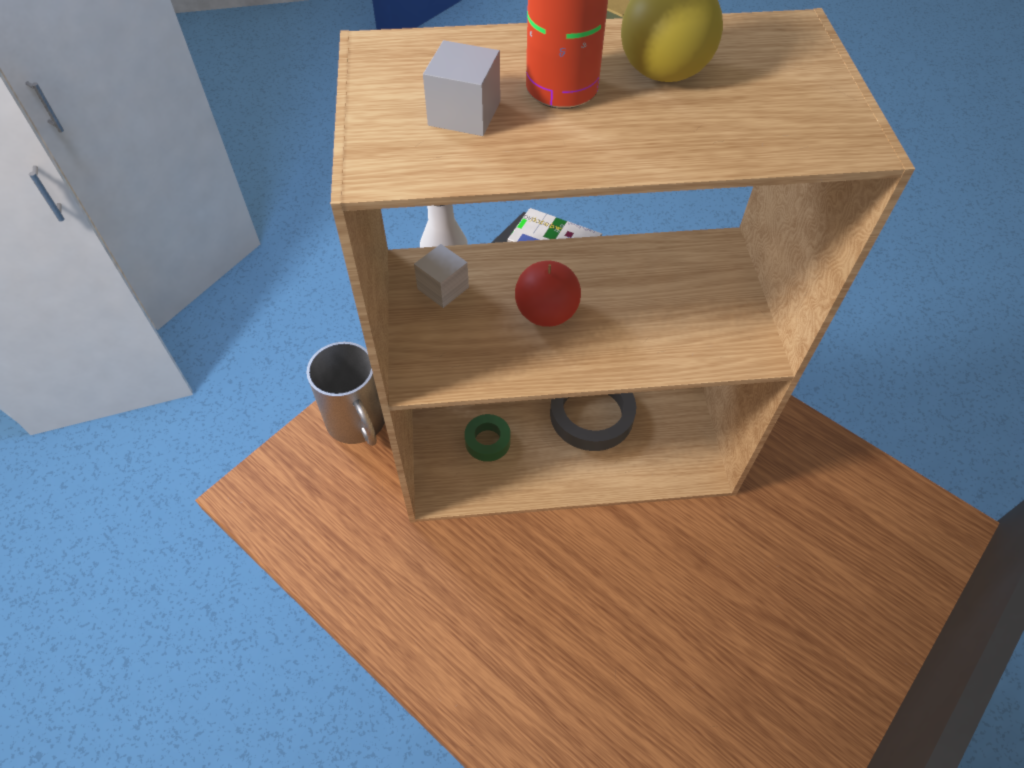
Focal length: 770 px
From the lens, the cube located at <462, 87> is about 51 cm away.
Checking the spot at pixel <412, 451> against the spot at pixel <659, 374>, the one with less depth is the spot at pixel <659, 374>.
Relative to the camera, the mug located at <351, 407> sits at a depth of 90 cm.
